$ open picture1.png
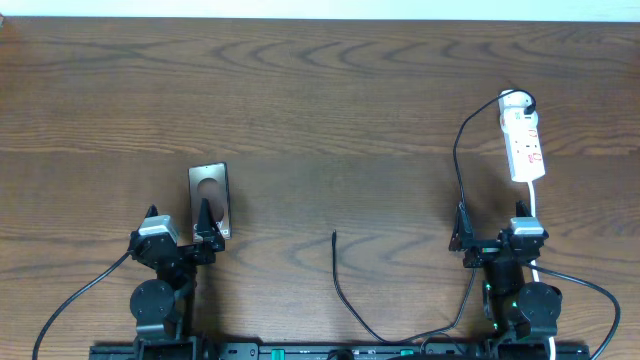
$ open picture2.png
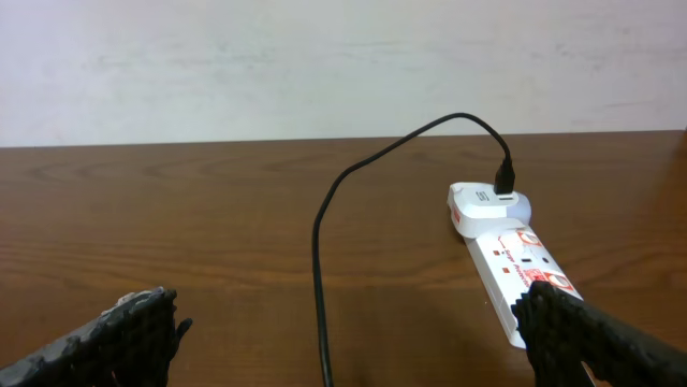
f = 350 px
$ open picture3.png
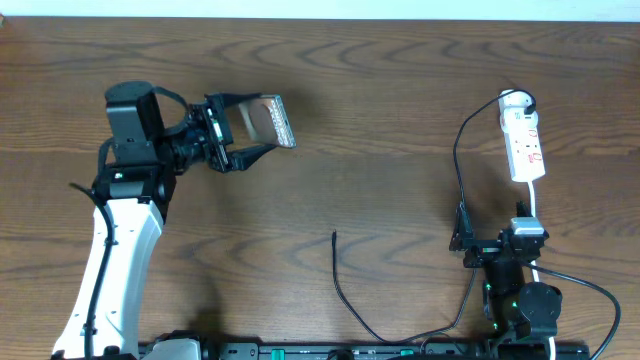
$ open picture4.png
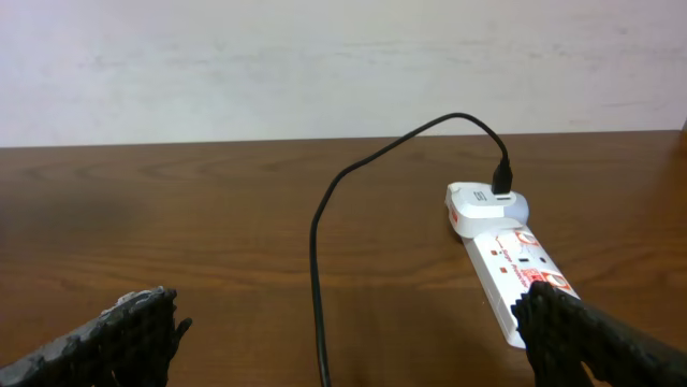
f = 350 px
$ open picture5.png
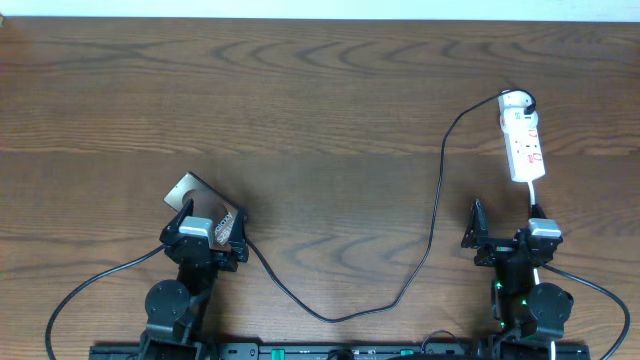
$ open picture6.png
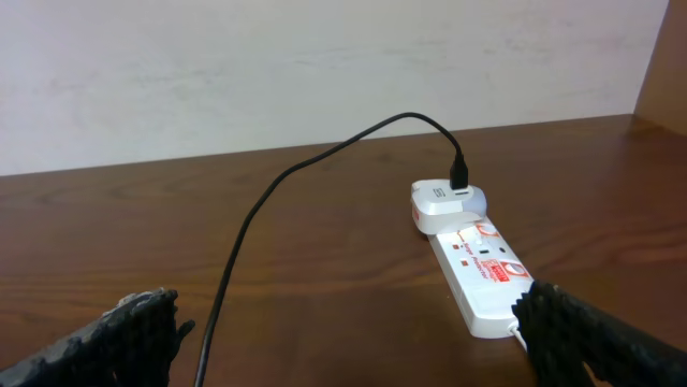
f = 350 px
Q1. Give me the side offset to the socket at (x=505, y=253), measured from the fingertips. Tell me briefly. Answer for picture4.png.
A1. 147mm right, approximately.

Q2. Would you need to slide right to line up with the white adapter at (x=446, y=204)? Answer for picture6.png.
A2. yes

